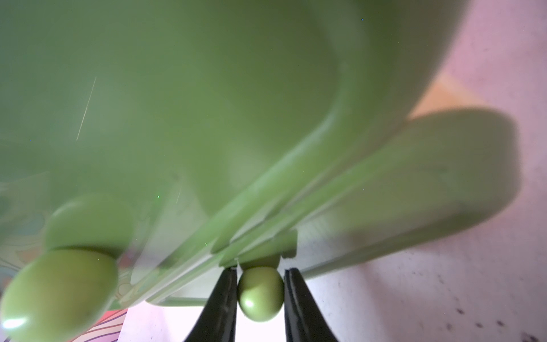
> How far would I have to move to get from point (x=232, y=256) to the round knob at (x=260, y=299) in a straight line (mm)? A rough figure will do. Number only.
22
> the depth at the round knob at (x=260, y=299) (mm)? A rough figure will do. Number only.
86
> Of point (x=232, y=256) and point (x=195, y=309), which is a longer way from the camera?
point (x=195, y=309)
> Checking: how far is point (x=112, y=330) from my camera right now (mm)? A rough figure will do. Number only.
515
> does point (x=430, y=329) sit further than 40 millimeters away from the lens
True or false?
true
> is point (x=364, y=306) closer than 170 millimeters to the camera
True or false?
true
